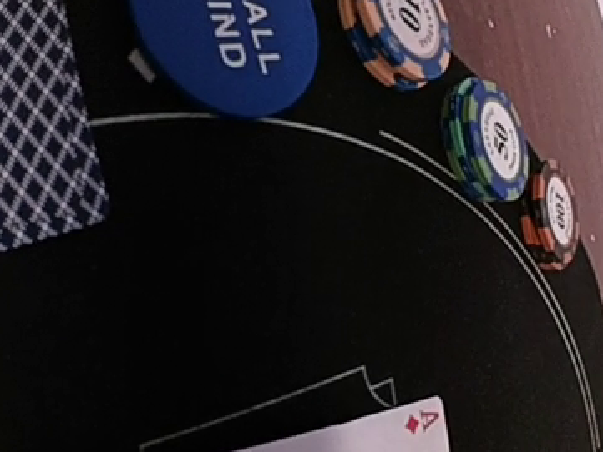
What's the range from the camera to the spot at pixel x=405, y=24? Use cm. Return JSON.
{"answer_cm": 14.5}
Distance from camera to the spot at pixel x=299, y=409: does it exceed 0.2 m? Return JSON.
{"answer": false}
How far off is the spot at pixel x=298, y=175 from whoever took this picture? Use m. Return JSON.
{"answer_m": 0.124}
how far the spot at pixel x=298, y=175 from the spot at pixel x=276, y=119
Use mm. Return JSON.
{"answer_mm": 13}
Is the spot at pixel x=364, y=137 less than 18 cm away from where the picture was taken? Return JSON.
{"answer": true}
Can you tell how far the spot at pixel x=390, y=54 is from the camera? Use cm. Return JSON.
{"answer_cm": 13.8}
